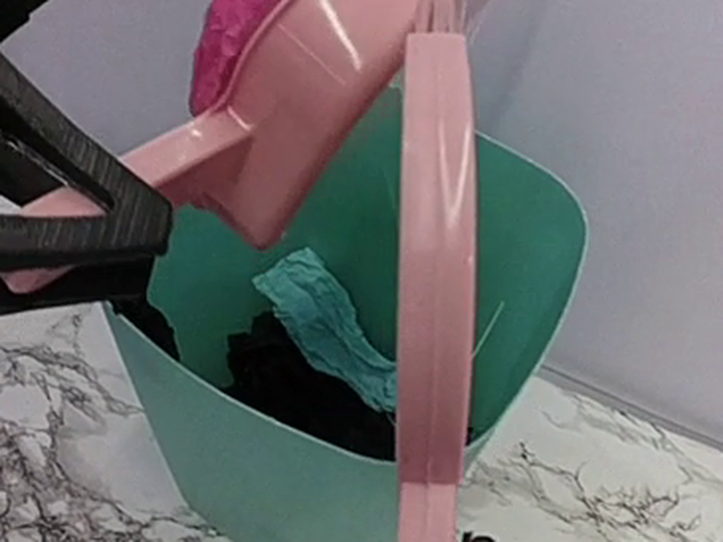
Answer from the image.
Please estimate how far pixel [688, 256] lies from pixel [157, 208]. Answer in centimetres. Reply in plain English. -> As the crow flies, pixel [688, 256] to pixel [157, 208] is 41.7 cm.
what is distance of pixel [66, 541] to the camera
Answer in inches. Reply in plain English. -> Pixel [66, 541] has a depth from the camera of 17.4 in.
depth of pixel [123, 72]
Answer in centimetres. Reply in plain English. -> In camera coordinates, pixel [123, 72] has a depth of 61.5 cm.
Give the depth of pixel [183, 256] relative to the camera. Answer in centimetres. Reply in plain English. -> Pixel [183, 256] is at a depth of 39.2 cm.
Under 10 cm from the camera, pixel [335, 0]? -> Nope.
